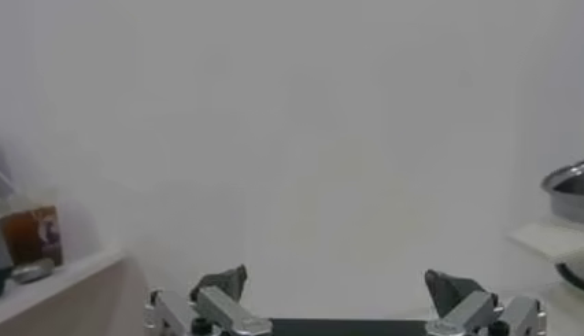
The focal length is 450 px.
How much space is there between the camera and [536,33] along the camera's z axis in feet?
2.16

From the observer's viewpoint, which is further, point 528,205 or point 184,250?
point 184,250

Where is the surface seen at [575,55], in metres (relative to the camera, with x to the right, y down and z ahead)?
(0.427, -0.169, 0.650)

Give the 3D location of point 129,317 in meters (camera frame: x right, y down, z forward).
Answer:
(-0.280, 0.258, 0.797)

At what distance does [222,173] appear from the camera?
2.475ft

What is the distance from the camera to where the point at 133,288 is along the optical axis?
792 millimetres

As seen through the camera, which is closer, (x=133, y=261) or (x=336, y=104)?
(x=336, y=104)

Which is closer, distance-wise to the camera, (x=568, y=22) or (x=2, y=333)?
(x=568, y=22)

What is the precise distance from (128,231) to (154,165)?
123 mm

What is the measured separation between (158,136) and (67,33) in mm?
239

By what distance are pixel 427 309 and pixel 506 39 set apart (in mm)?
434

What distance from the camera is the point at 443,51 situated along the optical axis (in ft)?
2.25

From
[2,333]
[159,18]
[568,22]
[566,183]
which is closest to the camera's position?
[566,183]

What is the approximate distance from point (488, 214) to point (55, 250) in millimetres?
683

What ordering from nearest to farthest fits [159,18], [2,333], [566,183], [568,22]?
[566,183], [568,22], [159,18], [2,333]

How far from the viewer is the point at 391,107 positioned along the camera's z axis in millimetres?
702

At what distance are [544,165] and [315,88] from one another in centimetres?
37.4

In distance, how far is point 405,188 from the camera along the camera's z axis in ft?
2.31

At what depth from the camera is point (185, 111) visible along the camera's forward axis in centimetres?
76.1

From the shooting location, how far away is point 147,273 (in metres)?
0.79

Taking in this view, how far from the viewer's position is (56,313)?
824 millimetres

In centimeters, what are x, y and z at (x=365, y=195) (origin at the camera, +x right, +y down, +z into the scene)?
(11.8, 4.4, 71.4)

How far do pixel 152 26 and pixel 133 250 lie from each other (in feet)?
1.24
